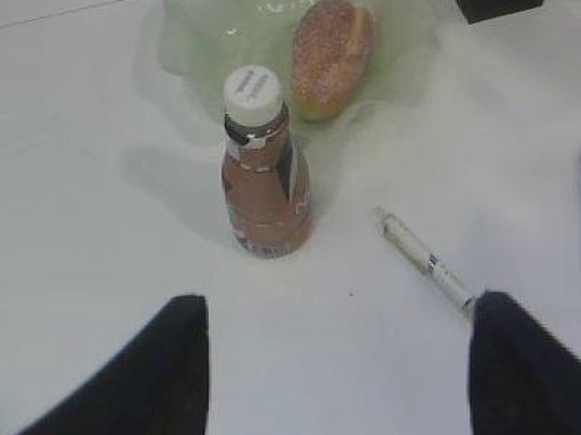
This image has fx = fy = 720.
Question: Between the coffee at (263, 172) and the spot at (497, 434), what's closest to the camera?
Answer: The spot at (497, 434)

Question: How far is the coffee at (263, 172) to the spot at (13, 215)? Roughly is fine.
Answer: 23 centimeters

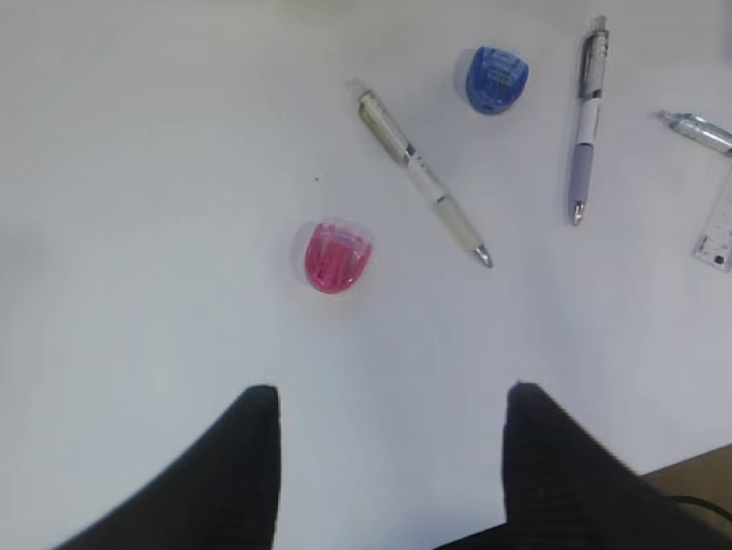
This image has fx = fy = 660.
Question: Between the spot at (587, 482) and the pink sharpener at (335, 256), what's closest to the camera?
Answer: The spot at (587, 482)

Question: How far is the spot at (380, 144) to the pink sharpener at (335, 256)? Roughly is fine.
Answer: 8 centimeters

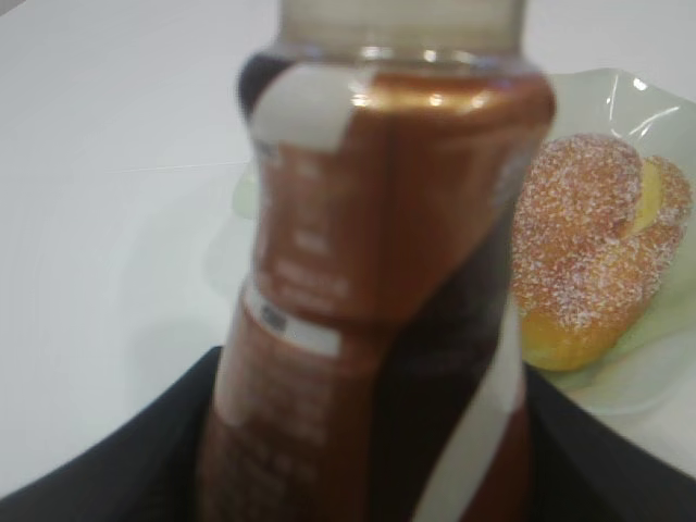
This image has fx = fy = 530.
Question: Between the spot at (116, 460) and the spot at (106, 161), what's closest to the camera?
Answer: The spot at (116, 460)

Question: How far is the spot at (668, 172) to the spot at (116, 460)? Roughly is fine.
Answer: 20 centimeters

